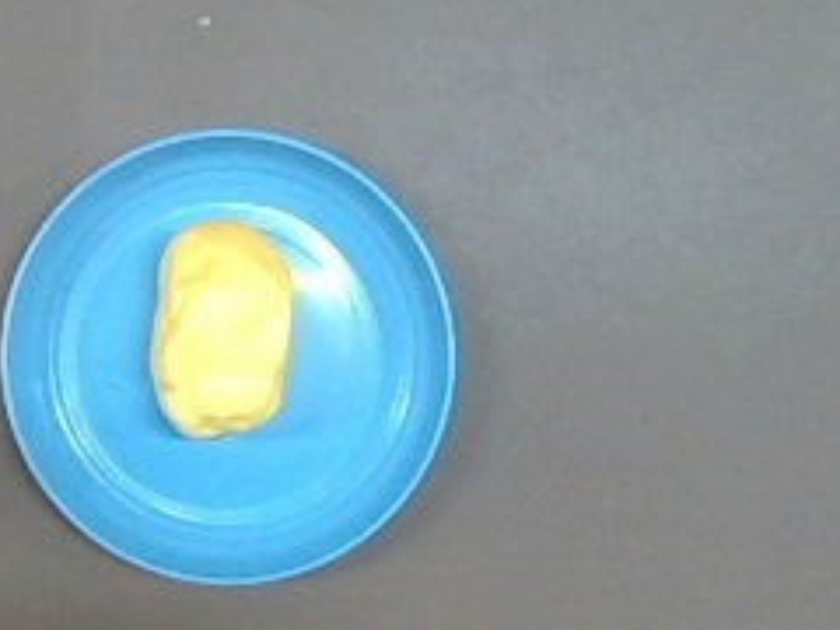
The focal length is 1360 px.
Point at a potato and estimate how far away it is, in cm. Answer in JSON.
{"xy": [218, 334], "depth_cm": 55.0}
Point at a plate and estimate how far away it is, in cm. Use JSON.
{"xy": [355, 470], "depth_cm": 60.0}
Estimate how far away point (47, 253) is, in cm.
58.8
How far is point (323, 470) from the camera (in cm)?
60.2
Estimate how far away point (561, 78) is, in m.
0.588
